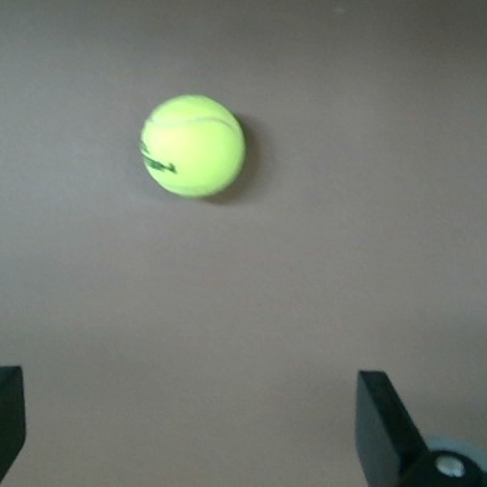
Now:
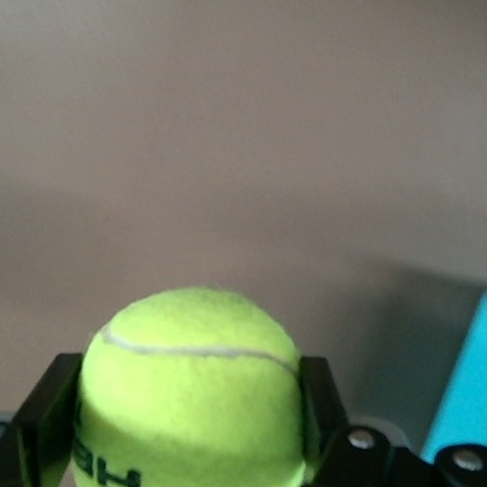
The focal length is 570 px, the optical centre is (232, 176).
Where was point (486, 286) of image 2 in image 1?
out of view
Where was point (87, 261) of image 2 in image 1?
[381, 355]
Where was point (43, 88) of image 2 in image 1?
[318, 223]
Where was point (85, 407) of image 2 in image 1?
moved
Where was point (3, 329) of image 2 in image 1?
[323, 425]
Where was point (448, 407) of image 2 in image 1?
out of view
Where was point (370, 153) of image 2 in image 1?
out of view
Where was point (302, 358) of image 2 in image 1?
on the gripper
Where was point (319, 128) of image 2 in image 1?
out of view
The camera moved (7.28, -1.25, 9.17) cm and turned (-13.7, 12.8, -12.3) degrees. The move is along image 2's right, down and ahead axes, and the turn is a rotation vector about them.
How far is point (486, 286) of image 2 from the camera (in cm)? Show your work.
Same point in image 1: out of view, so can't triangulate
Estimated depth ≈ 31.4 cm
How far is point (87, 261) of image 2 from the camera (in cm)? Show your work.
Same point in image 1: (381, 355)
Lens distortion: small
Without the rotation = (381, 355) rotated by (13.7, -12.8, 12.3) degrees = (223, 223)
Parallax in x = 223 − 87 = 136 px
Pixels from centre = 223 − 232 = -9 px
Depth = (focal length × move right − pixels from centre × move ahead) ÷ parallax = (570 × 7.28 − (-9) × 9.17) ÷ 136 = (4149.6 − (-82.53)) ÷ 136 = 4232.13 ÷ 136 = 31.1 cm
